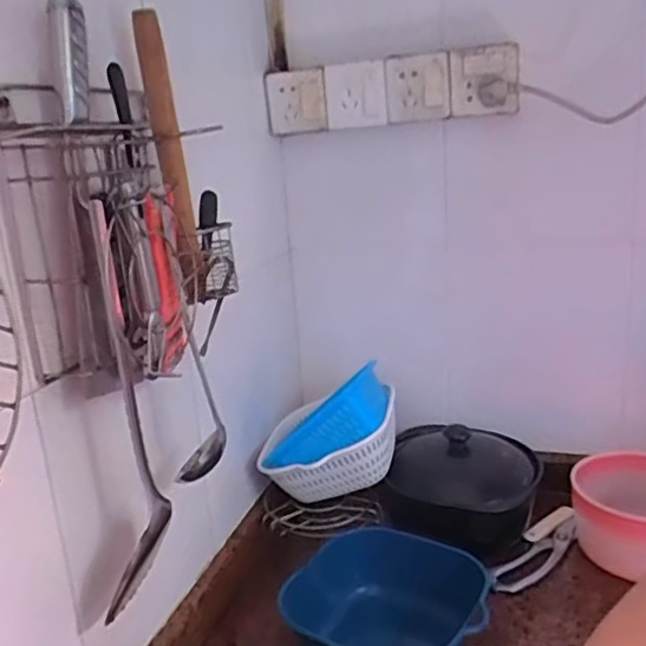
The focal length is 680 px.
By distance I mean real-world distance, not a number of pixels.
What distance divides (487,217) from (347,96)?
277mm

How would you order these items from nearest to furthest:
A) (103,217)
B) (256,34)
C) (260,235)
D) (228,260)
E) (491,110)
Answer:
(103,217)
(228,260)
(491,110)
(256,34)
(260,235)

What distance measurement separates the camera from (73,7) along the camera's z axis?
0.52 meters

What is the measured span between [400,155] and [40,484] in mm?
631

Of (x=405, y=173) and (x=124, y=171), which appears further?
(x=405, y=173)

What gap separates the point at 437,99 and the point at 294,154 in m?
0.21

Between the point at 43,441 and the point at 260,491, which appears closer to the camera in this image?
the point at 43,441

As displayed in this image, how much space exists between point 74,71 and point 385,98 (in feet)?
1.53

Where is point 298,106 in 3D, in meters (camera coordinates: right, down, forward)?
(-0.034, -0.295, 0.931)

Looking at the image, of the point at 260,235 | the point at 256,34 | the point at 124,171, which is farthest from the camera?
the point at 260,235

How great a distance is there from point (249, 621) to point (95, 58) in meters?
0.63

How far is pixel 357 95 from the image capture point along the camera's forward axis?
901 mm

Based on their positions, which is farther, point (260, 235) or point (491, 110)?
point (260, 235)

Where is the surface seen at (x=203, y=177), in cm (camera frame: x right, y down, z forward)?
(-17.6, -21.5, 100.9)

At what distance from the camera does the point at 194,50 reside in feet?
2.89

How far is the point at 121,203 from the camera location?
1.703ft

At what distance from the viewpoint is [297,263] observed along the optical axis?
1.09 metres

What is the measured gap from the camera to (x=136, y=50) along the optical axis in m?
0.61

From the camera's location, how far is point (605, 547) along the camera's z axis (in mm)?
817

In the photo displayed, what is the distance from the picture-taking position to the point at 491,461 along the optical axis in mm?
887

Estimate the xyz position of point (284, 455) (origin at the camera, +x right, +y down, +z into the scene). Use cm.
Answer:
(-4.9, 16.7, 86.3)

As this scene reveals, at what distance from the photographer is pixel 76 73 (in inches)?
20.70

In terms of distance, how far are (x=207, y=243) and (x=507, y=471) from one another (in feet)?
1.59
